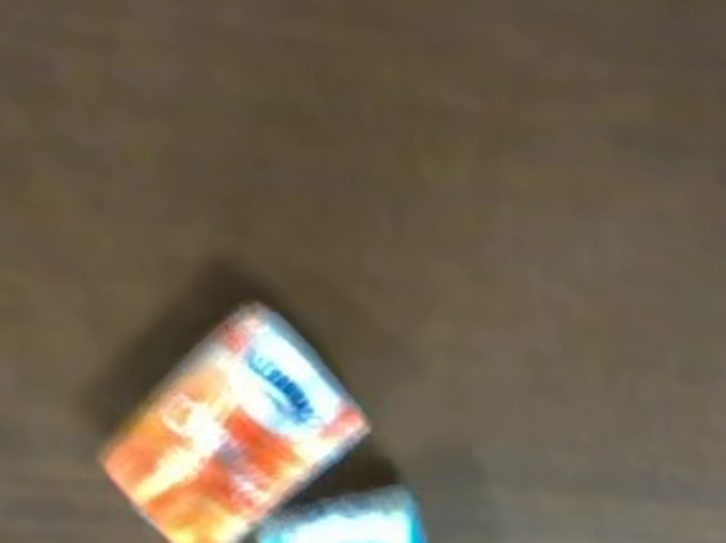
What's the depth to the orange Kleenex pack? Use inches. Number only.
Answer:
10.6
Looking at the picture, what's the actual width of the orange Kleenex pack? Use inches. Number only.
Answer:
2.1
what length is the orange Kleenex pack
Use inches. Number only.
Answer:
3.0
